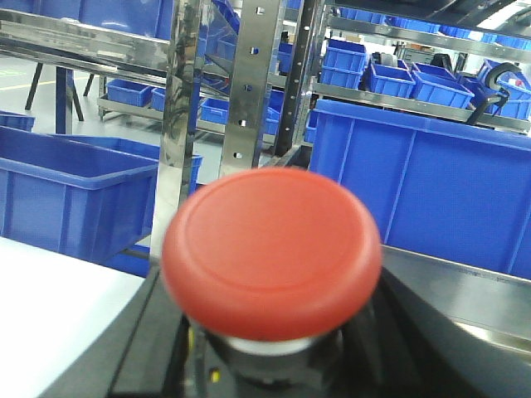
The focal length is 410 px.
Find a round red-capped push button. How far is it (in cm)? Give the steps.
Position in the image: (271, 252)
Edges: (163, 249), (381, 259)
Size in the image = sqrt((381 - 163)**2 + (259 - 249)**2) = 218 px
Actual size ~ 4.2 cm
Distance from the camera = focal length * actual size / size in the image = 410 * 4.2 / 218 = 7.9 cm
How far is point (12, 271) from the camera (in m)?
0.587
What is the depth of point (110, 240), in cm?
75.5
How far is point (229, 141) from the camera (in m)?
0.597
